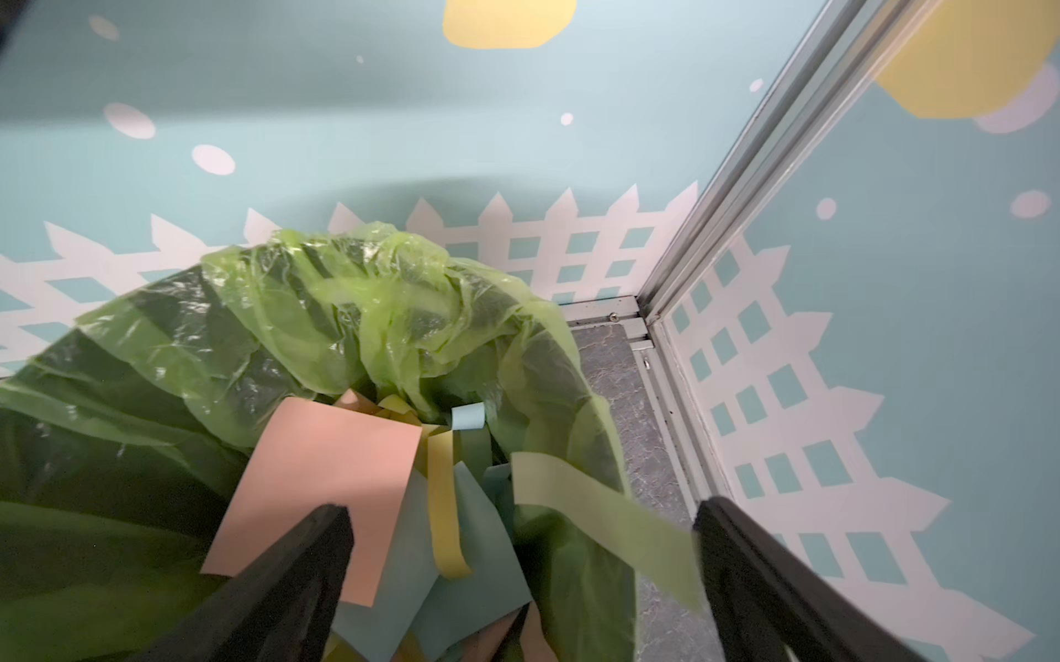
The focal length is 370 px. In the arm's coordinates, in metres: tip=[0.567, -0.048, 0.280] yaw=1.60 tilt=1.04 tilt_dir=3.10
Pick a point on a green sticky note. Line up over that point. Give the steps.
Green sticky note: at (465, 603)
Spot straight below the gripper: (496, 555)
Gap right in the picture ≈ -0.016 m
Gap up in the picture ≈ -0.021 m
Picture right, in the arm's axes = (cos(yaw), sin(yaw)) = (cos(1.60), sin(1.60)) = (-0.029, 1.000)
Picture up, in the arm's axes = (-sin(yaw), cos(yaw)) = (-1.000, -0.029)
Move = gap right × picture right + gap up × picture up = -0.016 × (-0.029, 1.000) + (-0.021) × (-1.000, -0.029) = (0.021, -0.015) m
Goal = tip + move = (0.567, -0.048) + (0.021, -0.015) = (0.588, -0.063) m
Length of the move = √(0.021² + (-0.015)²) = 0.026 m
Lined up before the move (within 0.02 m)? 0.026 ≥ 0.02, so no
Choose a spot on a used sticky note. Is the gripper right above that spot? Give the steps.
Used sticky note: at (373, 628)
Spot straight below the gripper: (496, 555)
Gap right in the picture ≈ -0.058 m
Gap up in the picture ≈ -0.029 m
Picture right, in the arm's axes = (cos(yaw), sin(yaw)) = (cos(1.60), sin(1.60)) = (-0.029, 1.000)
Picture up, in the arm's axes = (-sin(yaw), cos(yaw)) = (-1.000, -0.029)
Move = gap right × picture right + gap up × picture up = -0.058 × (-0.029, 1.000) + (-0.029) × (-1.000, -0.029) = (0.031, -0.057) m
Goal = tip + move = (0.567, -0.048) + (0.031, -0.057) = (0.598, -0.105) m
Length of the move = √(0.031² + (-0.057)²) = 0.065 m
Lined up (within 0.02 m)? 0.065 ≥ 0.02, so no
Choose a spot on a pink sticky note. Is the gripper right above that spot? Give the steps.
Pink sticky note: at (329, 453)
Spot straight below the gripper: (496, 555)
Gap right in the picture ≈ -0.089 m
Gap up in the picture ≈ 0.039 m
Picture right, in the arm's axes = (cos(yaw), sin(yaw)) = (cos(1.60), sin(1.60)) = (-0.029, 1.000)
Picture up, in the arm's axes = (-sin(yaw), cos(yaw)) = (-1.000, -0.029)
Move = gap right × picture right + gap up × picture up = -0.089 × (-0.029, 1.000) + 0.039 × (-1.000, -0.029) = (-0.036, -0.090) m
Goal = tip + move = (0.567, -0.048) + (-0.036, -0.090) = (0.531, -0.138) m
Length of the move = √((-0.036)² + (-0.090)²) = 0.097 m
Lined up (within 0.02 m)? 0.097 ≥ 0.02, so no
